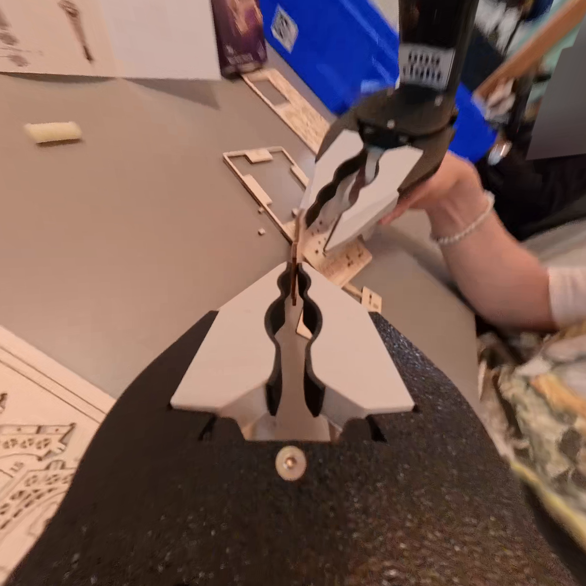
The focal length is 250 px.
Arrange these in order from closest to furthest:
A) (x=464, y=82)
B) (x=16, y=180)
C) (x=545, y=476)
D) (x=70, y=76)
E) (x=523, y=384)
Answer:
(x=16, y=180) < (x=70, y=76) < (x=545, y=476) < (x=523, y=384) < (x=464, y=82)

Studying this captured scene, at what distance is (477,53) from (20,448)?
1340mm

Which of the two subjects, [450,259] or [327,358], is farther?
[450,259]

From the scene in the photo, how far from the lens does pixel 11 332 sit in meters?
0.115

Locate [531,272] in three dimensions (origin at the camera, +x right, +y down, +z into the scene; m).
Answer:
(0.312, -0.027, 0.327)

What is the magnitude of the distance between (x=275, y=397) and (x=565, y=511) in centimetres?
30.1

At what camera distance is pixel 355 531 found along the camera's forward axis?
0.042 m

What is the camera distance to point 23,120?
159 mm

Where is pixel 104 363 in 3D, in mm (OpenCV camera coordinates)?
(-96, 36, 128)

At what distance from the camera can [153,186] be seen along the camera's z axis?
0.186 metres

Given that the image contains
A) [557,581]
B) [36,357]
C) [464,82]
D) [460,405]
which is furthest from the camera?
[464,82]

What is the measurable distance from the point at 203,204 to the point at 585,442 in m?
0.400

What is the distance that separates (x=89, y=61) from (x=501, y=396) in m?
0.506

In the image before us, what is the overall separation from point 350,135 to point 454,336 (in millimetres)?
262

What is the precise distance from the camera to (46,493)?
3.91 inches

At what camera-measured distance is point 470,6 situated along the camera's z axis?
14.5 centimetres

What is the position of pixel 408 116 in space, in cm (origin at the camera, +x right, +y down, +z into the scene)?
(9.1, -13.9, 19.5)

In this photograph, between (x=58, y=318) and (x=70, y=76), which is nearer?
(x=58, y=318)

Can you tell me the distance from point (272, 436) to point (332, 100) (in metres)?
0.472

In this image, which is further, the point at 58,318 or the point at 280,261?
the point at 280,261

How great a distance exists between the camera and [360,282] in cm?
26.3

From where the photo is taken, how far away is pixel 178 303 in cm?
16.0

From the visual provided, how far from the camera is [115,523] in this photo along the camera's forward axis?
43 millimetres
